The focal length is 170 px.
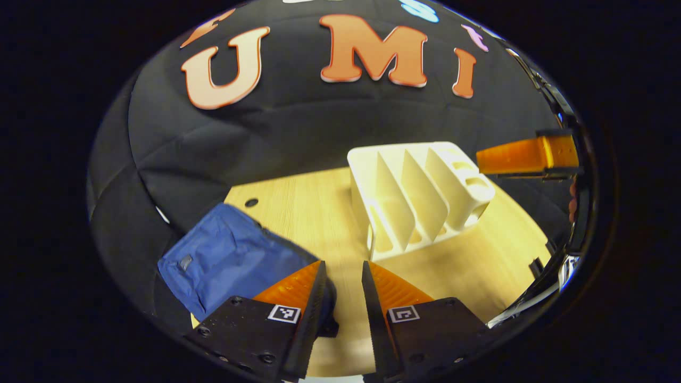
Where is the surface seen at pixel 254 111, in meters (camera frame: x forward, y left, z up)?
(0.423, 0.273, 0.304)

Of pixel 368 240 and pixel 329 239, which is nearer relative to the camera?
pixel 368 240

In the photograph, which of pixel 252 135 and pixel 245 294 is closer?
pixel 245 294

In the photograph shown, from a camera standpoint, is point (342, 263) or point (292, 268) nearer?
point (292, 268)

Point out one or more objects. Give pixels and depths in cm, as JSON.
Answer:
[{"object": "blue schoolbag", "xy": [229, 260], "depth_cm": 29.0}, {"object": "wooden table", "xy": [314, 207], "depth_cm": 55.1}, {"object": "white slotted bookshelf", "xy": [420, 197], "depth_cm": 41.5}]

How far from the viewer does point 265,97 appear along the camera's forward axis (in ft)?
1.286

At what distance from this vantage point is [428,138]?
2.007ft

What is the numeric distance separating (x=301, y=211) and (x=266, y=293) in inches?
18.16

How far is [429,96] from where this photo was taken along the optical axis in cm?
45.7

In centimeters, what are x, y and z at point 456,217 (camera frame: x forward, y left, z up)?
(37.8, -31.1, -6.4)

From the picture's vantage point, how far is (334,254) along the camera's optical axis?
0.405 metres

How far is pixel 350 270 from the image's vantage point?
36.2 centimetres

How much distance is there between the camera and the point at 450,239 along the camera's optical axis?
0.381 meters

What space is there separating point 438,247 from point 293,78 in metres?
0.664

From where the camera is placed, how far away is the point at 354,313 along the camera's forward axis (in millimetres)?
271

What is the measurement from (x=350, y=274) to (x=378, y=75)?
63.5 cm

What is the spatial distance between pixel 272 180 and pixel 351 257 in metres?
0.500

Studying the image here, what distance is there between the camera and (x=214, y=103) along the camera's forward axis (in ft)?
1.140
